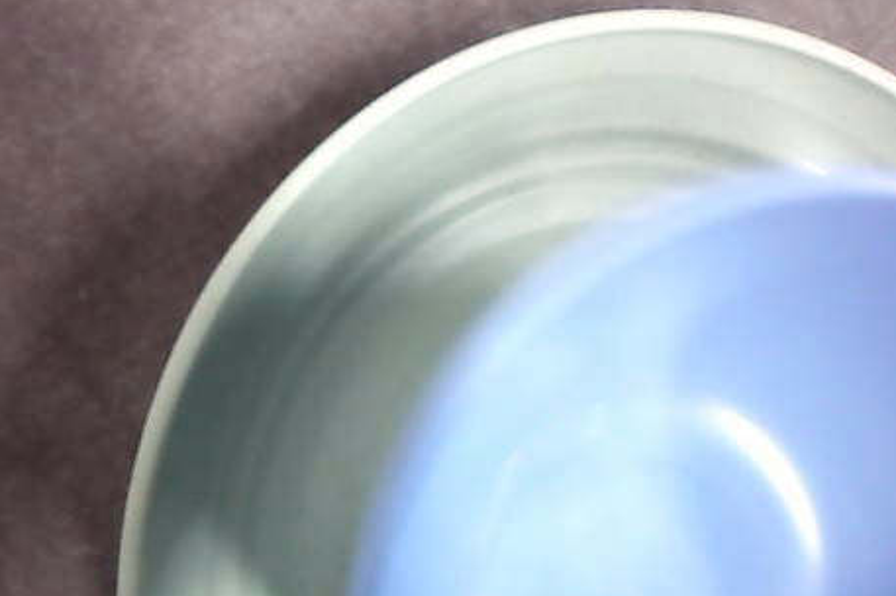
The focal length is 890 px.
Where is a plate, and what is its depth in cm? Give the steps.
Position in the image: (287, 393)
Edge pixels: (123, 544), (816, 41)
Size in the image = sqrt((816 - 123)^2 + (544 - 41)^2) = 856 px
Physical size: about 16.5 cm
Depth = focal length * physical size / size in the image = 890 * 16.5 / 856 = 17.2 cm
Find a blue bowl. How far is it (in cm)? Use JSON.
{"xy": [657, 547], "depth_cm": 16.1}
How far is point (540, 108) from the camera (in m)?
0.17
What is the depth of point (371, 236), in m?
0.16
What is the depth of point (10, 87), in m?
0.16
